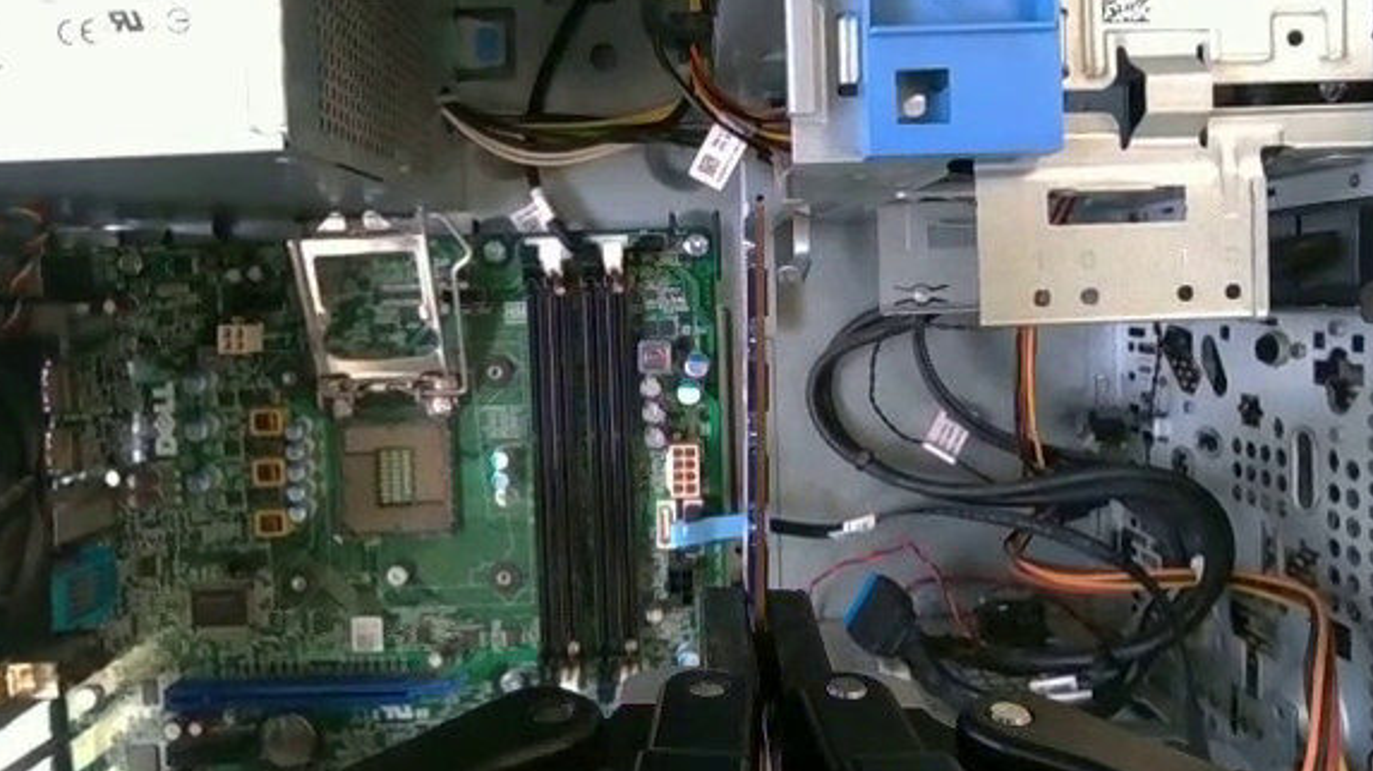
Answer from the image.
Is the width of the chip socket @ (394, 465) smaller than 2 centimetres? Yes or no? No.
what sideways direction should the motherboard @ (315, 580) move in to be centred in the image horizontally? right
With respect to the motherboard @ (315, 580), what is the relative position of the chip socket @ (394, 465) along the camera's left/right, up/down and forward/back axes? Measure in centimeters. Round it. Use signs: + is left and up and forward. [-3, 4, 0]
